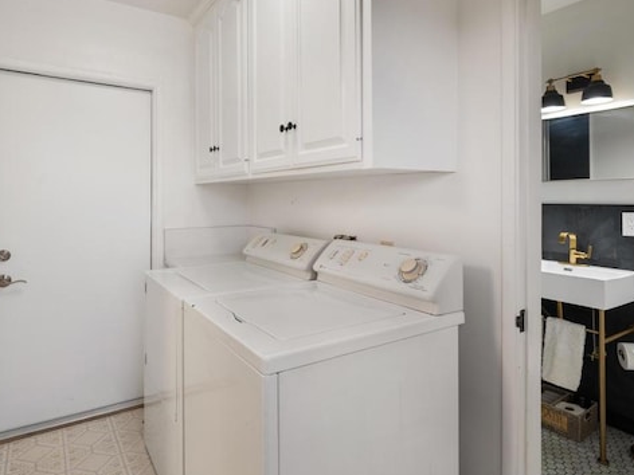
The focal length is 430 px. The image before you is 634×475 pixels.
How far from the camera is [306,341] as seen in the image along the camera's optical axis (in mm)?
1028

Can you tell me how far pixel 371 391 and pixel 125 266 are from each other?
196 cm

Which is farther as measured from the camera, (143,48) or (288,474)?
(143,48)

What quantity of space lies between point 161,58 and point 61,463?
228cm

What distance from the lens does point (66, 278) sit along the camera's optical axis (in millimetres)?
2374

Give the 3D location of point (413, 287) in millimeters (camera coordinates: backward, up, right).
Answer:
(-1295, -152, 290)

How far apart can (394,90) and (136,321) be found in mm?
2104

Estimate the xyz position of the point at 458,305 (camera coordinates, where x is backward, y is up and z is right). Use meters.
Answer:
(-1.30, -0.21, 0.43)

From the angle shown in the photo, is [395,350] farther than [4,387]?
No

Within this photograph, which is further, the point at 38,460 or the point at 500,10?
the point at 38,460

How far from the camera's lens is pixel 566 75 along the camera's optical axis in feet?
8.39

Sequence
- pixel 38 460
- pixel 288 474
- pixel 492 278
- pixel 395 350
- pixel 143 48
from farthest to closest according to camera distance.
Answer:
1. pixel 143 48
2. pixel 38 460
3. pixel 492 278
4. pixel 395 350
5. pixel 288 474

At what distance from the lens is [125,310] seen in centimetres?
256

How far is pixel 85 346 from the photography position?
244cm

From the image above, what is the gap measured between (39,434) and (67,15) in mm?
2292

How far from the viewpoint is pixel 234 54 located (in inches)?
80.0

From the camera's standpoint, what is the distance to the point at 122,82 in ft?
8.07

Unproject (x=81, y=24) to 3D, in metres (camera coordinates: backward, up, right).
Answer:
(-2.34, 1.18, -1.31)

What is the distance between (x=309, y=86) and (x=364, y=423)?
1083mm

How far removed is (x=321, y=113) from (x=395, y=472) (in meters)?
1.10

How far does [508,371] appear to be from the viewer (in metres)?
1.35

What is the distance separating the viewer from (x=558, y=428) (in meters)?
2.37

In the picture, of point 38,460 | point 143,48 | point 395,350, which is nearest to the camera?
point 395,350
